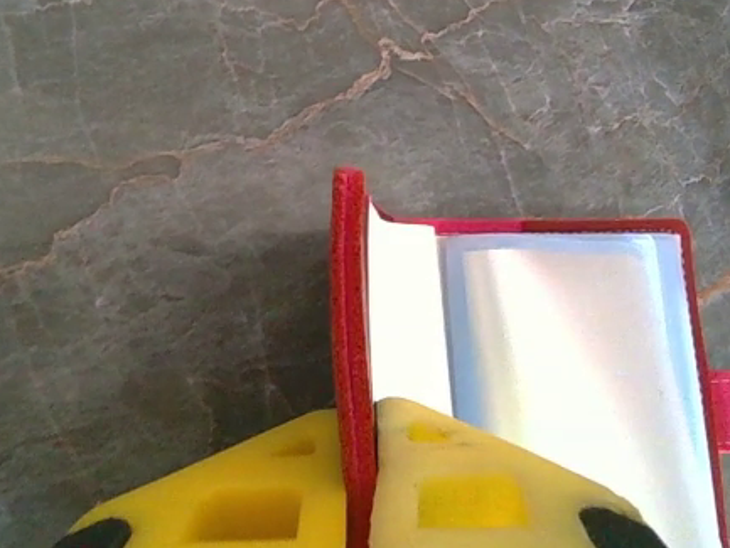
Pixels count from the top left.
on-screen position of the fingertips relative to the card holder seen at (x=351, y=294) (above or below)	below
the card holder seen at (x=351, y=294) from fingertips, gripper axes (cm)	0.2 left, 3.1 up, 0.9 back
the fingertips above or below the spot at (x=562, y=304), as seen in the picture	below
